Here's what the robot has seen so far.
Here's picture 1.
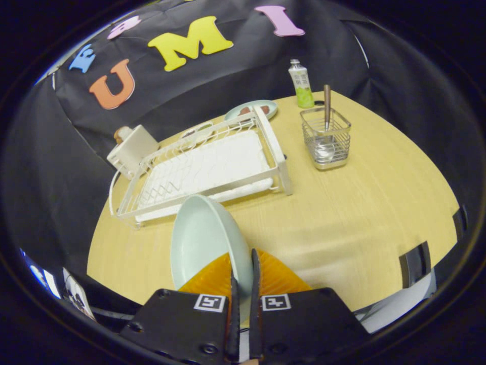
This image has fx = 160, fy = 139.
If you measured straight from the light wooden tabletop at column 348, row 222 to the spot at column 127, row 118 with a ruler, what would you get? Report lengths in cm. 102.9
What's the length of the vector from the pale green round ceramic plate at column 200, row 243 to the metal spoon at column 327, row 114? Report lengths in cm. 33.4
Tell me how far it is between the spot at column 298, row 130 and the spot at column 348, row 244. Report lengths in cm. 35.4
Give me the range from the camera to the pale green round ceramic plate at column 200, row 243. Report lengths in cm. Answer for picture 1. 21.6
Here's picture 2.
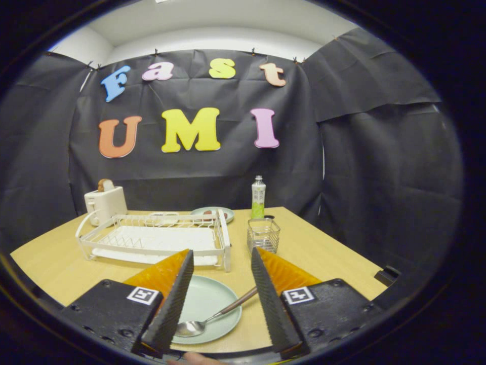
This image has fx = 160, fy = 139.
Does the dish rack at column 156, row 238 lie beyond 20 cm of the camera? yes
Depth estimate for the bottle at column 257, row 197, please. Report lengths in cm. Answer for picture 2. 67.2
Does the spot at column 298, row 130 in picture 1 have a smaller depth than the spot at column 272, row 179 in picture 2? yes
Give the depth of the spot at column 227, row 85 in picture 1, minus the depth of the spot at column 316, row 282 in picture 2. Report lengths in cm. 54.5
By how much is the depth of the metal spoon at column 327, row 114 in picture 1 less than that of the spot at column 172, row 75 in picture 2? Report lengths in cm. 52.5
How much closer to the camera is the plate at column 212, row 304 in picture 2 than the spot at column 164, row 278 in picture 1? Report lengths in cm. 3.6
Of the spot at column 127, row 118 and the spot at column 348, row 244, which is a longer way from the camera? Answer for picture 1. spot at column 127, row 118
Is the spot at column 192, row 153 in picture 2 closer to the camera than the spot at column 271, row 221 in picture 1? no
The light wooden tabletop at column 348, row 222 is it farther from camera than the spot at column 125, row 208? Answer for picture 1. no
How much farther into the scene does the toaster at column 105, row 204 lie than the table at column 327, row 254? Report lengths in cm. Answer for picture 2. 9.3
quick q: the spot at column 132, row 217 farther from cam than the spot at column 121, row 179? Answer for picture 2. no
